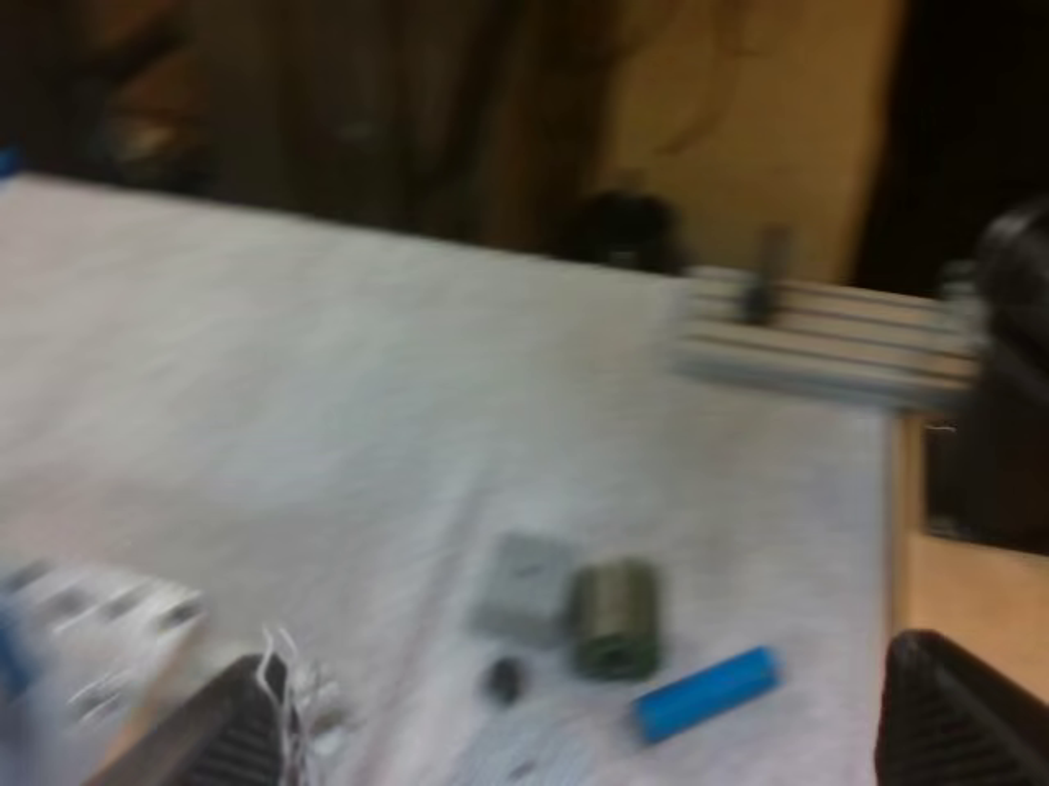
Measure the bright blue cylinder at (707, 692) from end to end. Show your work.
Real size ≈ 6.2 cm
Edge pixels: (640, 724), (774, 662)
Apparent size = √((774 - 640)² + (724 - 662)²) = 148 px
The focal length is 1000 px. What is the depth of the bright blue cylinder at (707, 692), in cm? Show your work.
Depth = focal length × real size / apparent size = 1000 × 6.2 / 148 = 41.9 cm
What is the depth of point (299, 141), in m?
1.105
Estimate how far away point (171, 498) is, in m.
0.495
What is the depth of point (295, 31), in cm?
101.9
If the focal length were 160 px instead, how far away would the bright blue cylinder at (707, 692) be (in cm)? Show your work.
Depth = focal length × real size / apparent size = 160 × 6.2 / 148 = 6.7 cm
